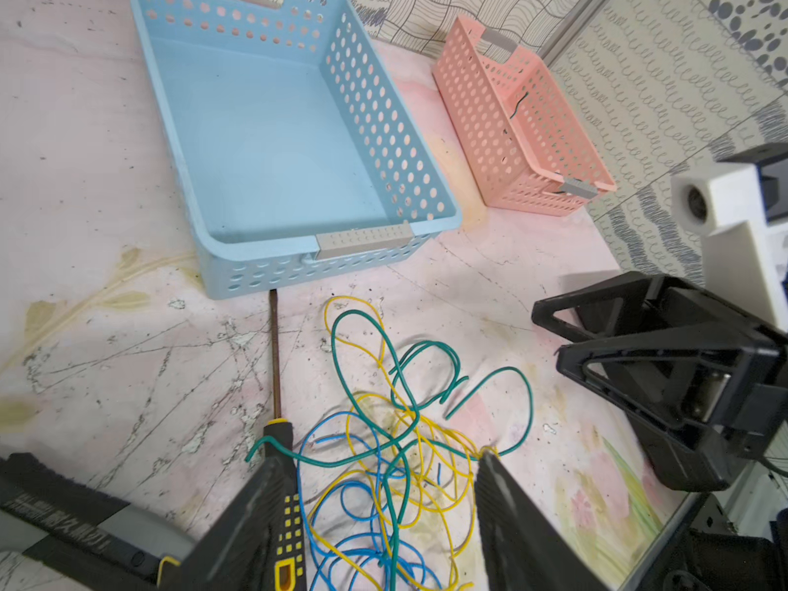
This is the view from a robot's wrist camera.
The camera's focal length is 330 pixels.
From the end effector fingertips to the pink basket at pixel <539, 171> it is 40.4 cm.
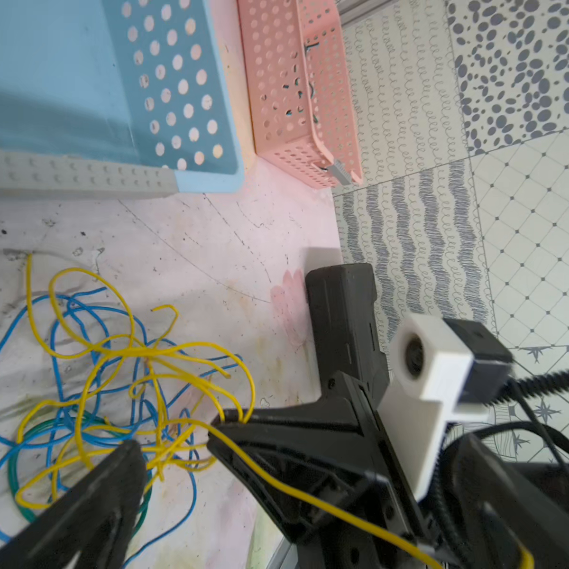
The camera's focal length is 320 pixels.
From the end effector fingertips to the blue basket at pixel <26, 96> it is 22.4 cm.
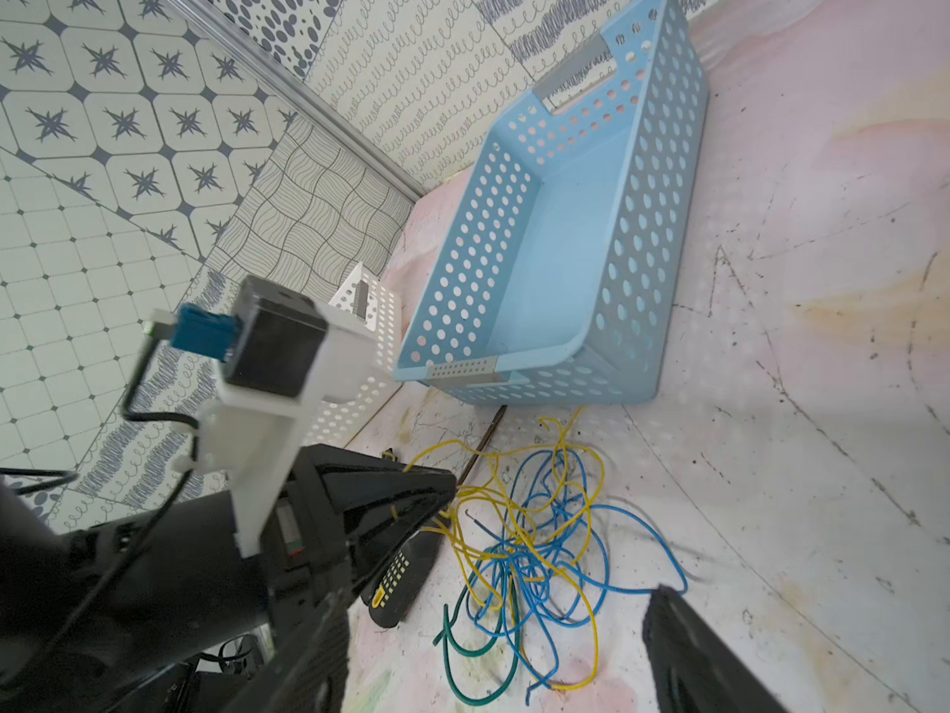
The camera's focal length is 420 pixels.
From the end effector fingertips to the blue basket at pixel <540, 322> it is 29.8 cm.
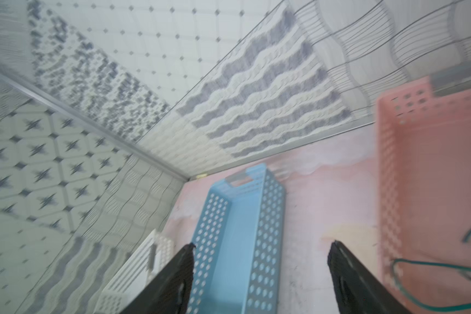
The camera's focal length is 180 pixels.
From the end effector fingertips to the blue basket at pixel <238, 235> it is 38.5 cm.
